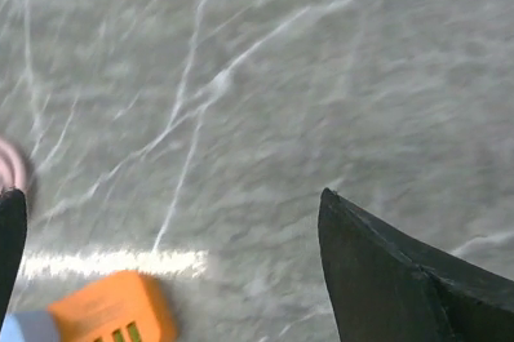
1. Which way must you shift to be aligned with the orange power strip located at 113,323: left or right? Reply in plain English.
With respect to the fingers, the orange power strip located at 113,323 is located on the left.
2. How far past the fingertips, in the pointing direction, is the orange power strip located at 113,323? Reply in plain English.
Along the tool axis, the orange power strip located at 113,323 sits beyond the tool tip by 2.4 cm.
